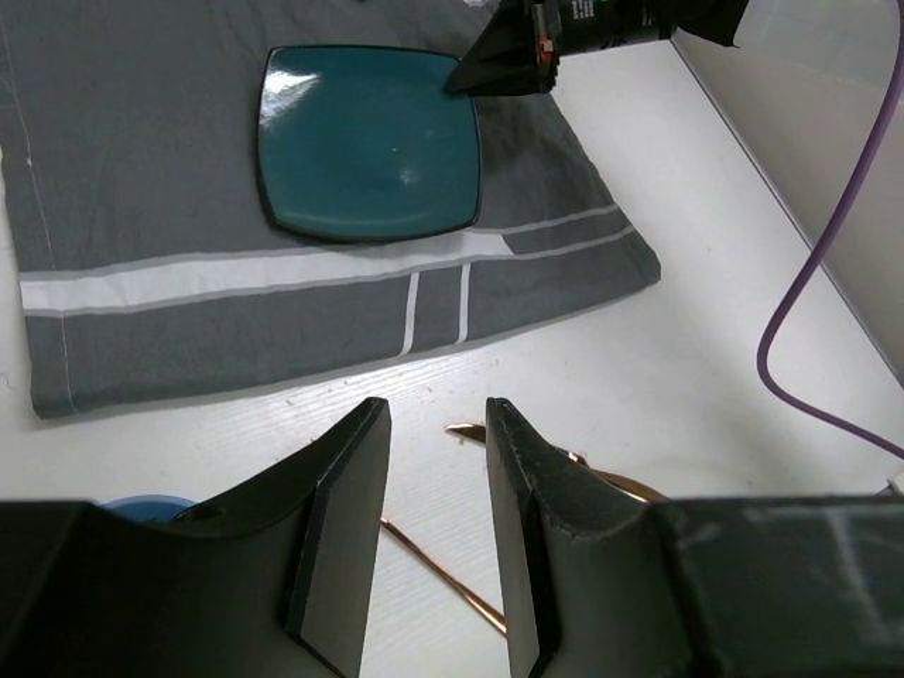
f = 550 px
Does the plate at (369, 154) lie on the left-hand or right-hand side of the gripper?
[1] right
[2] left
[2]
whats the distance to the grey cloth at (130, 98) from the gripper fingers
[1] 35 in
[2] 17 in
[2]
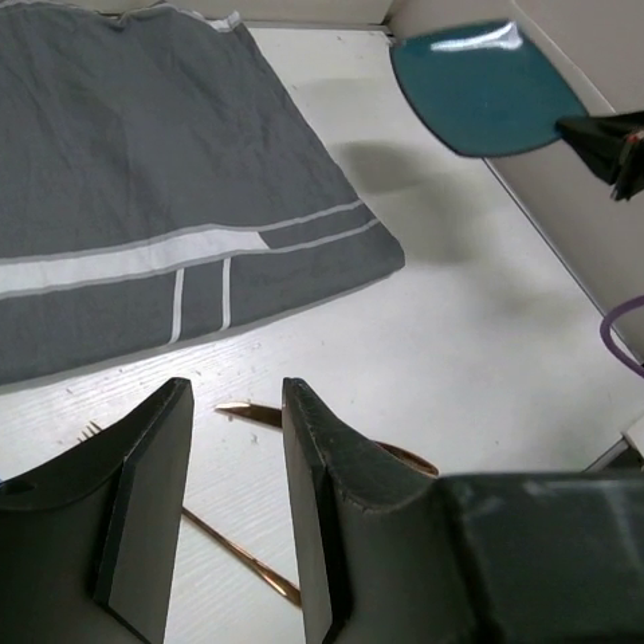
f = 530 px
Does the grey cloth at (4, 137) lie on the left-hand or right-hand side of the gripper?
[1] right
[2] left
[2]
